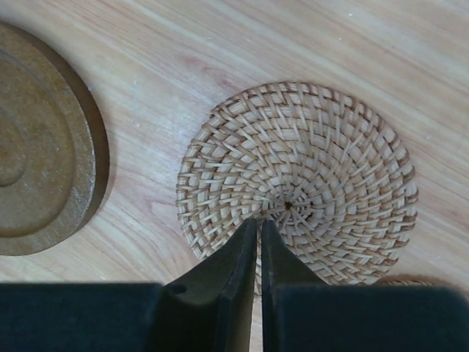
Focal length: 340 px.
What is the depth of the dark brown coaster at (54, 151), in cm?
15.9
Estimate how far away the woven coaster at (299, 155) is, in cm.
15.1
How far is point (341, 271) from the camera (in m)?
0.16
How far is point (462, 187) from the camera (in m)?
0.14
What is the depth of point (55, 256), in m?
0.18
